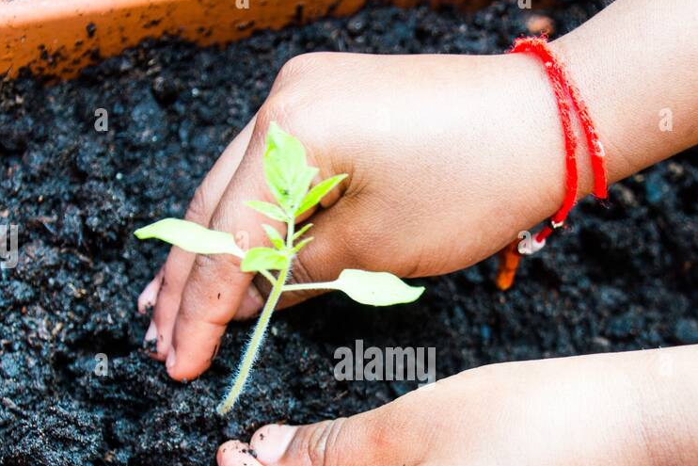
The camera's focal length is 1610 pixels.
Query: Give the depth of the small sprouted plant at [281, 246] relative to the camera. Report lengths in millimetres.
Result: 385
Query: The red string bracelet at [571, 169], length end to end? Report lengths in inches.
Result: 2.6
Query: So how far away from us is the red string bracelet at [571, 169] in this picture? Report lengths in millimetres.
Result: 413
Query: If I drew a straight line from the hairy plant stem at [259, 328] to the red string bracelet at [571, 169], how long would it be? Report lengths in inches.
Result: 3.6
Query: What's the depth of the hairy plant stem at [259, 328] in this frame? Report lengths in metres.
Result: 0.394
